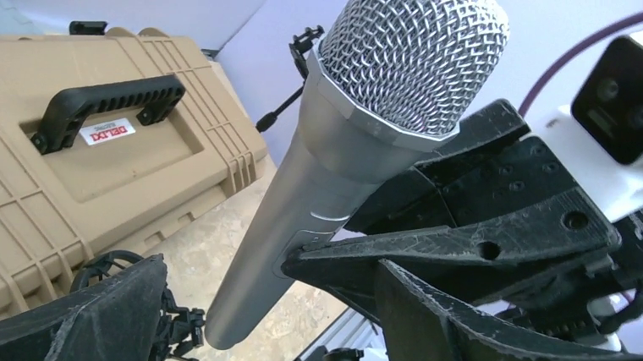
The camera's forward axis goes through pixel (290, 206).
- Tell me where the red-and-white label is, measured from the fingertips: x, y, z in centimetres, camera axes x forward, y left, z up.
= (21.0, 17.9, 9.7)
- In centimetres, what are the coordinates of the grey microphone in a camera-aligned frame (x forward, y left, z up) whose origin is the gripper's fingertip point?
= (-6.2, -3.5, 5.9)
